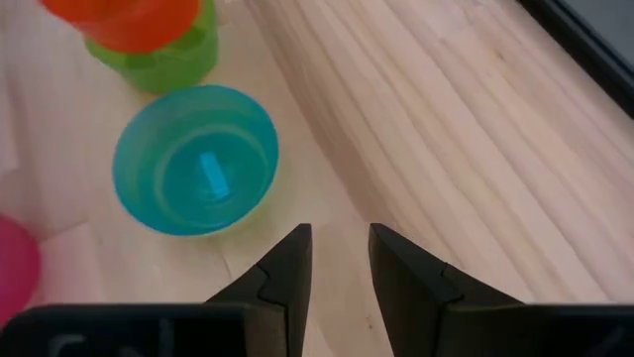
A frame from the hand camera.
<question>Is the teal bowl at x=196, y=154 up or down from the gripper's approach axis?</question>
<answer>down</answer>
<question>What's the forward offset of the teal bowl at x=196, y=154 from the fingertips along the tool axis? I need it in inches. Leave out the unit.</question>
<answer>6.7</answer>
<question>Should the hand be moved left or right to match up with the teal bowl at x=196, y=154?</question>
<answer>left</answer>
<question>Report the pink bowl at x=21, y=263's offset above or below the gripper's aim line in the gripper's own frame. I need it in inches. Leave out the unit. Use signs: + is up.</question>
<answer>-3.3</answer>
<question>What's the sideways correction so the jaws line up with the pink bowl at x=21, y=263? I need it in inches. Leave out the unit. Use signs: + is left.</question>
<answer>8.9</answer>
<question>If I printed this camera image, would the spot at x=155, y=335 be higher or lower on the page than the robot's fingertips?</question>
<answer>lower</answer>
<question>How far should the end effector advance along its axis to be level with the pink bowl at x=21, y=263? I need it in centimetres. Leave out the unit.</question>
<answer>10.1</answer>
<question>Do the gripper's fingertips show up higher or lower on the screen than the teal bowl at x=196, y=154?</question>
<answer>lower</answer>
